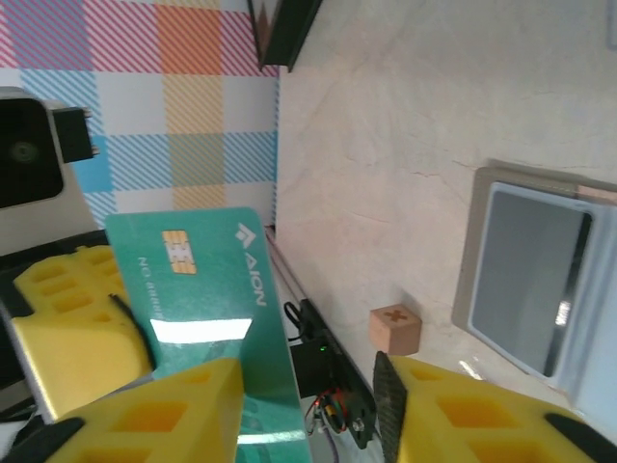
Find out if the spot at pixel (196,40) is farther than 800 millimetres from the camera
No
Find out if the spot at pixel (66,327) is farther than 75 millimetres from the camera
Yes
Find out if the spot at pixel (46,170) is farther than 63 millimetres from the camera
Yes
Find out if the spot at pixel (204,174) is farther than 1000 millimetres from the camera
No
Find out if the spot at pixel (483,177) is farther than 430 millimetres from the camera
No
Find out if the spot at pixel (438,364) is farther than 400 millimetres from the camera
No
